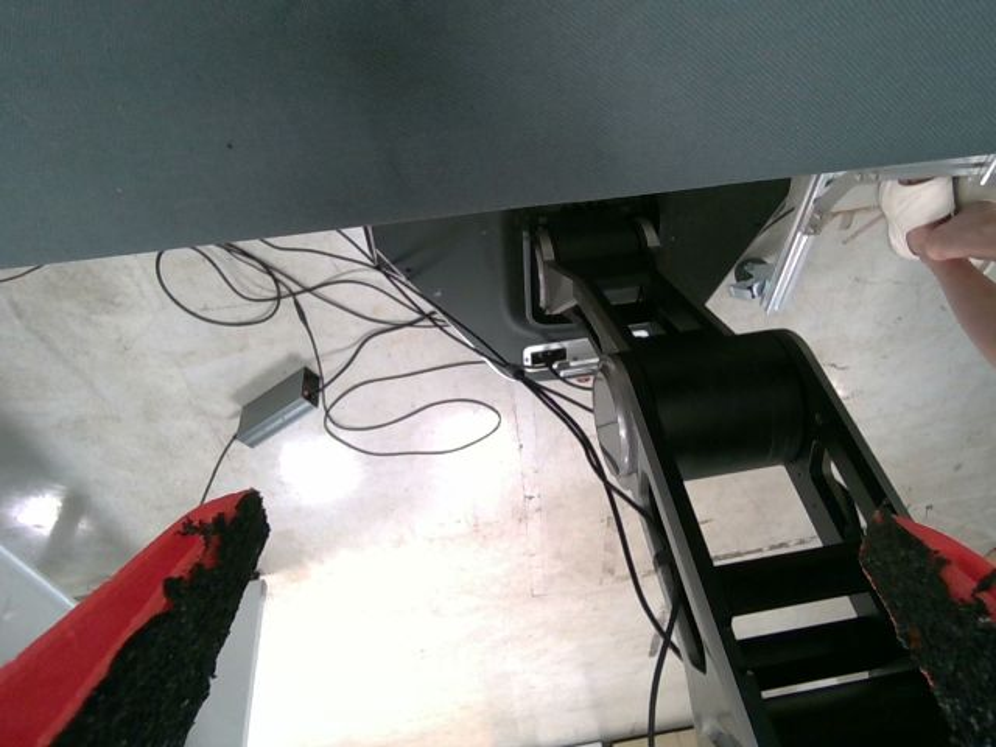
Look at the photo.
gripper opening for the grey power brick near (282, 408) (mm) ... 76
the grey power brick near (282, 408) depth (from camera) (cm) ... 107.6
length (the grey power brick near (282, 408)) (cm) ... 18.6
